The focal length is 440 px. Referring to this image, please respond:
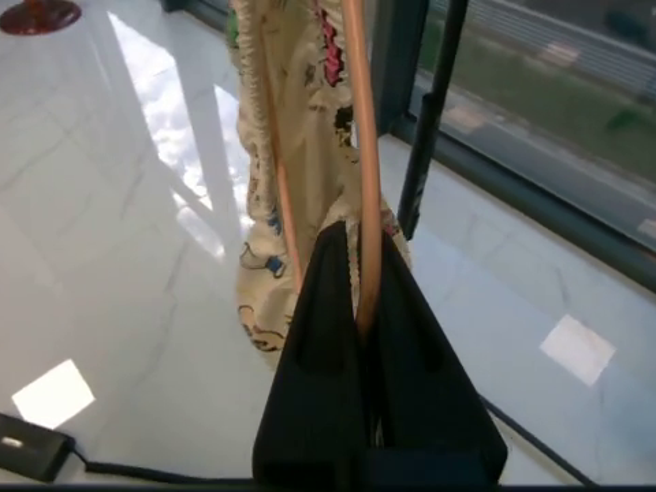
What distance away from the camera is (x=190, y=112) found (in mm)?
1790

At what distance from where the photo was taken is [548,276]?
50.73 inches

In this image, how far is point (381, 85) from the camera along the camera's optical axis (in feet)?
4.877

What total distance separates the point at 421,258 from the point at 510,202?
0.366m

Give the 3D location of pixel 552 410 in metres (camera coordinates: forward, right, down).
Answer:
(1.062, 0.536, 0.393)

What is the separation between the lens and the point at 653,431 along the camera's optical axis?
40.68 inches

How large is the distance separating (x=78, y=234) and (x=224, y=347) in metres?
0.640

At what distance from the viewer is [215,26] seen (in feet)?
7.136

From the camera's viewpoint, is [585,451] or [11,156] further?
[11,156]

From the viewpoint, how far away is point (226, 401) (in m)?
1.069

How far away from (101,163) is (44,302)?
0.605m

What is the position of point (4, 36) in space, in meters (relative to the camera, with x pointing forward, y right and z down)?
(2.146, -1.626, -1.056)

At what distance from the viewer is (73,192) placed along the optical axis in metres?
1.491

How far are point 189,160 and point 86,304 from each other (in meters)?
0.639

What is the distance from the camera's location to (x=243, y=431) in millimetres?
1026

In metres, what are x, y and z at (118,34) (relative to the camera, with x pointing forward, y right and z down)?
(2.209, -1.071, -1.080)

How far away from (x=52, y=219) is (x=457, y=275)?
1286 mm

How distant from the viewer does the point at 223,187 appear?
151.6 centimetres

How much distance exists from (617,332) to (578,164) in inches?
18.87

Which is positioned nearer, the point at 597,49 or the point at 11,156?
the point at 597,49

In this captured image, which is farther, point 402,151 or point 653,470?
point 402,151
